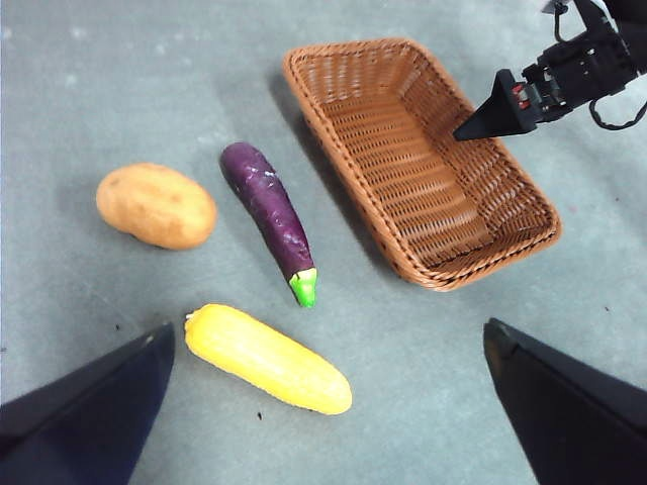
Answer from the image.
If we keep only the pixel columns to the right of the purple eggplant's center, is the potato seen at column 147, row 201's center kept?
No

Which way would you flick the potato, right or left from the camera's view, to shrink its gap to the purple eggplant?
Right

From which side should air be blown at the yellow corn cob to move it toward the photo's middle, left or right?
Left

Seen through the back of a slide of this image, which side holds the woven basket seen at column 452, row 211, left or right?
Left

